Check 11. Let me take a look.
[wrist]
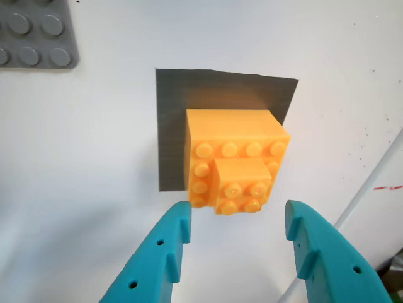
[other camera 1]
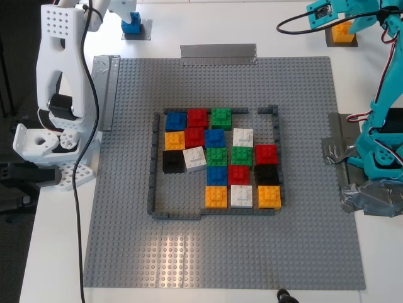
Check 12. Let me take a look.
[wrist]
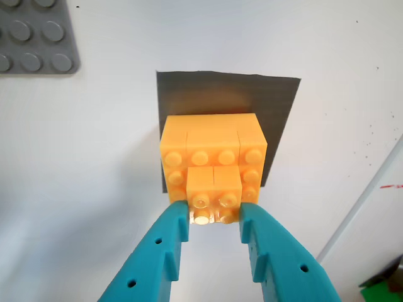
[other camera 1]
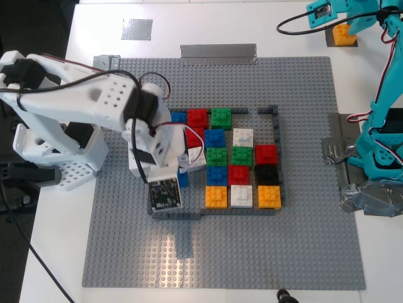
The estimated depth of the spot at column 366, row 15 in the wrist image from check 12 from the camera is 6.6 cm.
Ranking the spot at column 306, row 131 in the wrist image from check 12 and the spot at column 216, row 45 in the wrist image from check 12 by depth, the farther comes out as the spot at column 306, row 131 in the wrist image from check 12.
